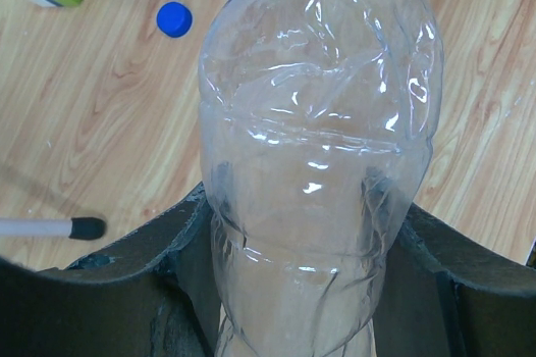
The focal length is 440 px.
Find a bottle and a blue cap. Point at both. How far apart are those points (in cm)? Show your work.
Bottle: at (322, 61), depth ≈ 8.8 cm
Blue cap: at (174, 15), depth ≈ 38.6 cm
Offset in the image plane ≈ 14.4 cm
Depth offset = 38.6 − 8.8 = 29.8 cm
Straight-line distance = √(offset in the image plane² + depth offset²) = √(14.4² + 29.8²) = 33.1 cm
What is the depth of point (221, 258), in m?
0.10
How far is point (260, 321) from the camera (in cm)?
9.1
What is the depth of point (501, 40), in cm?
31.9
